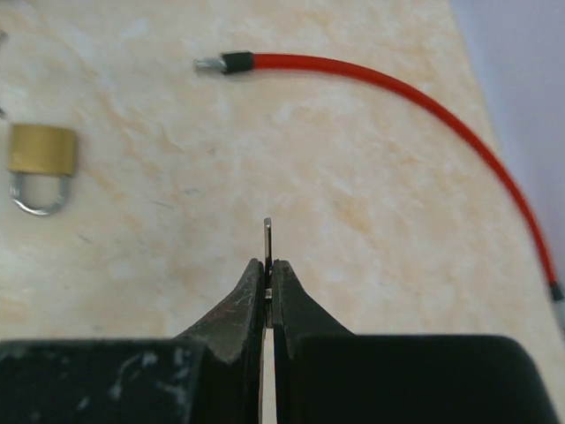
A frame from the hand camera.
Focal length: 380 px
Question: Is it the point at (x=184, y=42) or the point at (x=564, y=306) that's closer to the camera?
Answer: the point at (x=184, y=42)

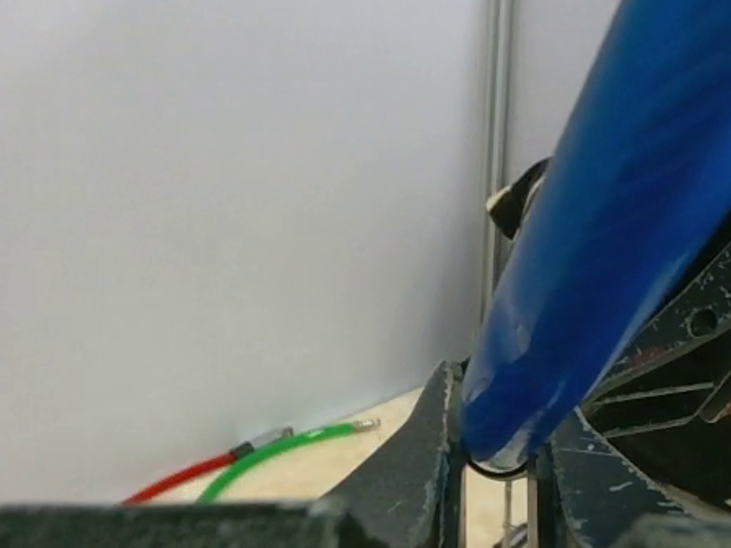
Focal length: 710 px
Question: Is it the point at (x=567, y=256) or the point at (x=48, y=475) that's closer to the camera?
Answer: the point at (x=567, y=256)

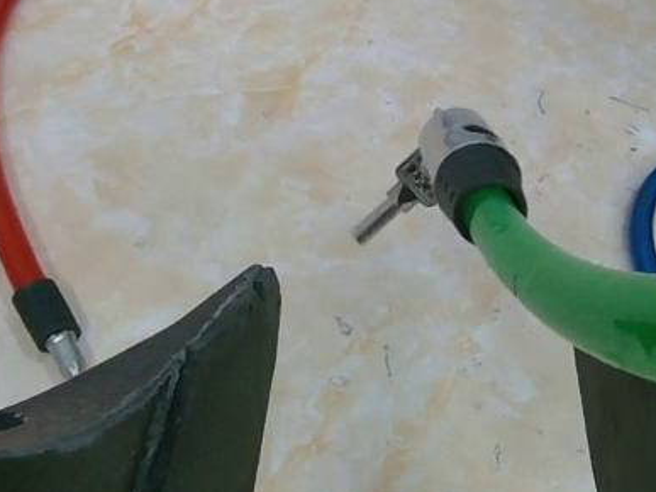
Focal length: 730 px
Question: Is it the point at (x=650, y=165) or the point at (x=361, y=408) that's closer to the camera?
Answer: the point at (x=361, y=408)

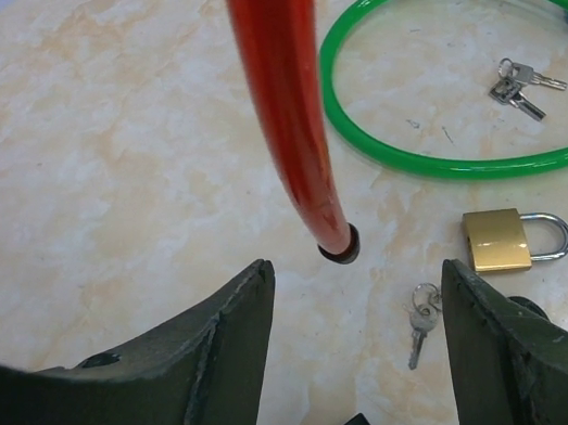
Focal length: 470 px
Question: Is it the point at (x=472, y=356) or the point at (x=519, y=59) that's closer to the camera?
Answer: the point at (x=472, y=356)

